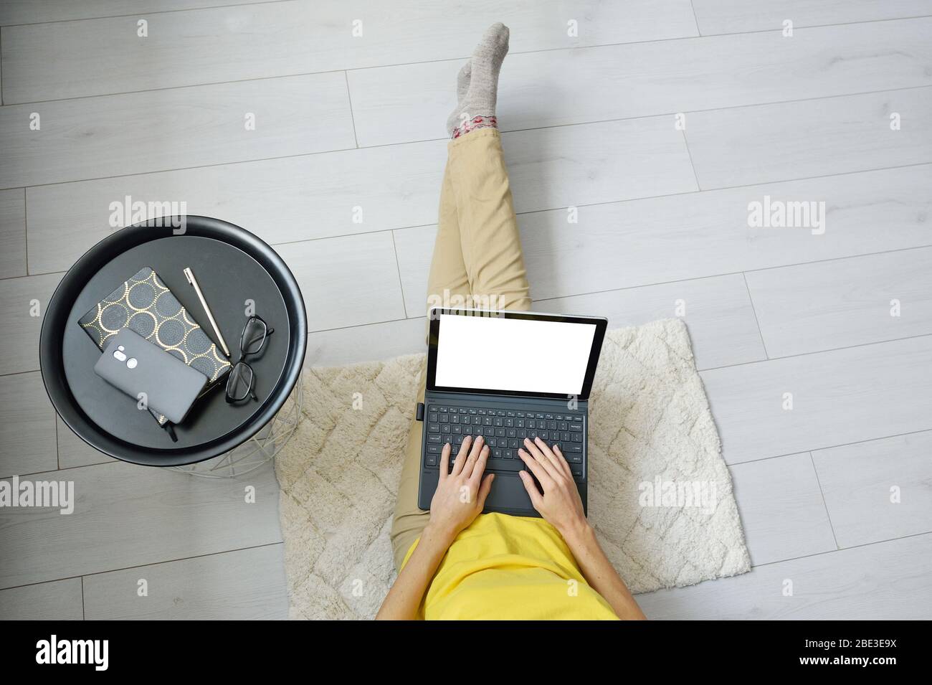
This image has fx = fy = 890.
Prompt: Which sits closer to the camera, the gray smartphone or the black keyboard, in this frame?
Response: gray smartphone

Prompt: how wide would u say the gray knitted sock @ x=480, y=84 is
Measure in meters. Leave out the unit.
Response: 0.08

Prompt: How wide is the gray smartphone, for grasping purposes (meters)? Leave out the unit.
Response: 0.08

